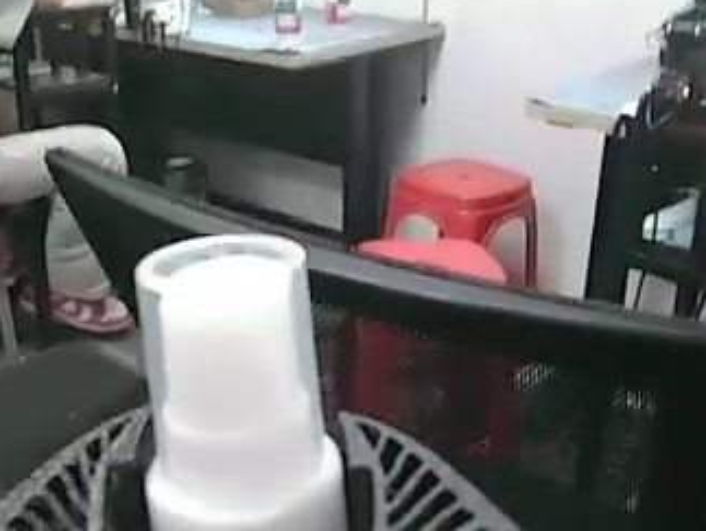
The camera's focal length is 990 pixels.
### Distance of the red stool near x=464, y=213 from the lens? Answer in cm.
214.7 cm.

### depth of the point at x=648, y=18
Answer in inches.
79.5 in.

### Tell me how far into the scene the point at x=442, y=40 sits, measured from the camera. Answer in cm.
232.5 cm.

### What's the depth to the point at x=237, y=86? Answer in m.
2.452 m.

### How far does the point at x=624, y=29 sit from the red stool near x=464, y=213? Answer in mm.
490 mm.

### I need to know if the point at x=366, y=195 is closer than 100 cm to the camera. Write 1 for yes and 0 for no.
0

